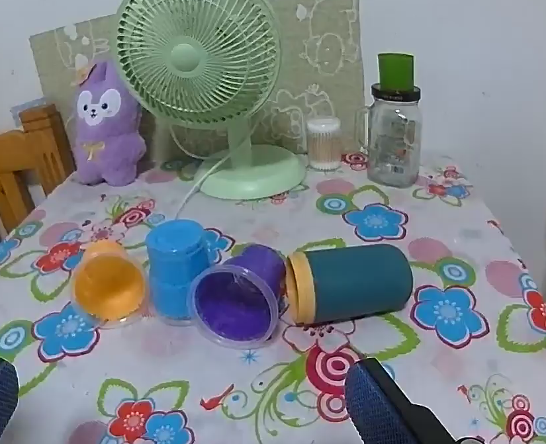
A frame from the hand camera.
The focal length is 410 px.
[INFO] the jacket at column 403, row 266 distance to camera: can't see any jacket
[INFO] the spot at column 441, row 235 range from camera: 47.6 cm
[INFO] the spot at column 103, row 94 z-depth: 61.9 cm
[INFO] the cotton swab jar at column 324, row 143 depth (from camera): 63.5 cm
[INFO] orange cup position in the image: column 109, row 284
